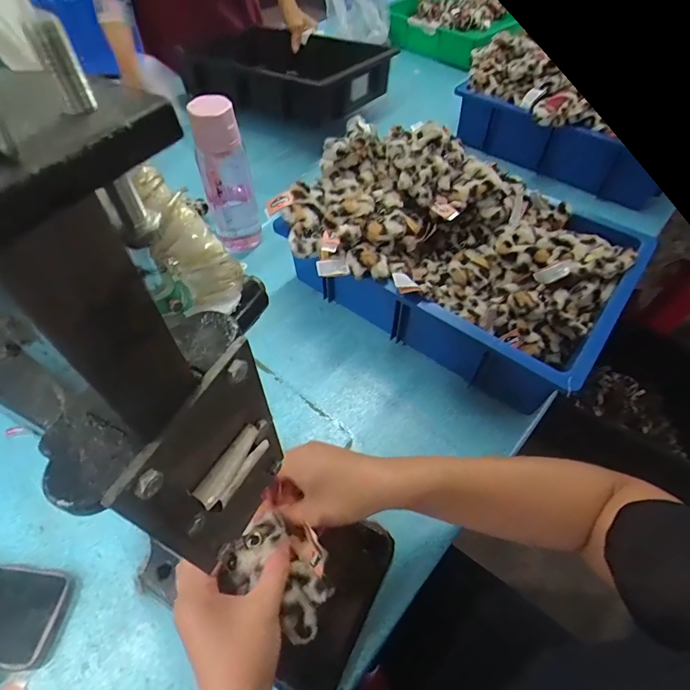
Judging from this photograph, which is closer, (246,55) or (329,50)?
(329,50)

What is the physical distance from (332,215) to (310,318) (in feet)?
0.565

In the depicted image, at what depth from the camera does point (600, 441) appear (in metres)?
1.090

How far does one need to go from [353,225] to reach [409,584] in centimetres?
42.0

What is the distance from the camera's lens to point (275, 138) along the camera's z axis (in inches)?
39.00

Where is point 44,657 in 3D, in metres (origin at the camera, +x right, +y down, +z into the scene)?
(-0.284, 0.295, 0.397)

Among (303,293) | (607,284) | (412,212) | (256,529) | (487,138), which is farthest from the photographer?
(487,138)

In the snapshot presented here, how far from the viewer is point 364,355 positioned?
612 mm

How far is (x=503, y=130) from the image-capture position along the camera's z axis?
3.093ft

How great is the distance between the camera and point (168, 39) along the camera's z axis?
128.5 centimetres

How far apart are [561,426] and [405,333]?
0.723m

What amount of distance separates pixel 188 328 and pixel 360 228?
0.412m

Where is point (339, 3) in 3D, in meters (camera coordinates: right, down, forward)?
(-0.019, -1.068, 1.314)

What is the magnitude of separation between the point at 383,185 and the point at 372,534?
1.580 ft

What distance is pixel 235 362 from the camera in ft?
0.579

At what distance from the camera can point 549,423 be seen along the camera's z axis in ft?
3.545

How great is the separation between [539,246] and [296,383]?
40.3 cm

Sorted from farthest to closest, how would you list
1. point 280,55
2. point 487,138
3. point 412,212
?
point 280,55, point 487,138, point 412,212

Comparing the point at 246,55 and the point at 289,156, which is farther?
the point at 246,55

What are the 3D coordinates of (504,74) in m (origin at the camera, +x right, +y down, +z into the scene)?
(0.358, -0.609, 0.947)

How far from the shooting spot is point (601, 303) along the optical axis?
0.558m

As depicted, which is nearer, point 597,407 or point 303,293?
point 303,293

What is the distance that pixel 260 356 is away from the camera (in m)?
0.608
